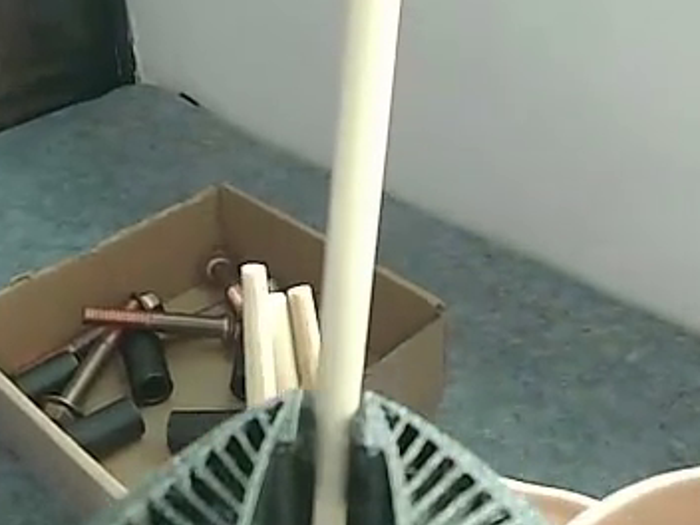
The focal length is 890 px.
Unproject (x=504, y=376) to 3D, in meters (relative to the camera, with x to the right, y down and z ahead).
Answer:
(0.073, 0.054, 0.423)

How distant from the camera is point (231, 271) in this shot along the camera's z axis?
1.584 ft

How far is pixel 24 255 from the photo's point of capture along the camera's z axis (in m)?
0.51

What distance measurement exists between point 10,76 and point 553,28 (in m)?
0.39

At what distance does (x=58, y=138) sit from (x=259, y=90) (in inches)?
5.71

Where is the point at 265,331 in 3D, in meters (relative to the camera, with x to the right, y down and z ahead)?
(-0.016, 0.013, 0.172)

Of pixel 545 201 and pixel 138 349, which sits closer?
pixel 138 349

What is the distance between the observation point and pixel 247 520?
0.325ft

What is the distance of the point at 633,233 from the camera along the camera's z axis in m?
0.44

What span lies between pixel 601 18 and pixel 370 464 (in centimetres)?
34.3

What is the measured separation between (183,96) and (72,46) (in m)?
0.09

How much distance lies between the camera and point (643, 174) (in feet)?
1.40

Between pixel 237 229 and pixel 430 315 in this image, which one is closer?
pixel 430 315

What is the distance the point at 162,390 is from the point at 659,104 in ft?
0.85

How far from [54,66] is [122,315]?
297mm

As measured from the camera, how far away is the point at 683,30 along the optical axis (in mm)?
381

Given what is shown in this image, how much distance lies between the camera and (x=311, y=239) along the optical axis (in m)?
0.44

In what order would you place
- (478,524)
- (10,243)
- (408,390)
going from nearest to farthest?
(478,524) < (408,390) < (10,243)

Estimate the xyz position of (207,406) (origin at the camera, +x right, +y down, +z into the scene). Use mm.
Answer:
(-64, 65, 411)

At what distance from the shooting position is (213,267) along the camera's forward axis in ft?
1.58

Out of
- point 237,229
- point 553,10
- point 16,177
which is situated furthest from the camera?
point 16,177

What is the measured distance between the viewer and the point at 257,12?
574mm

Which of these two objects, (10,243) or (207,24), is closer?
(10,243)
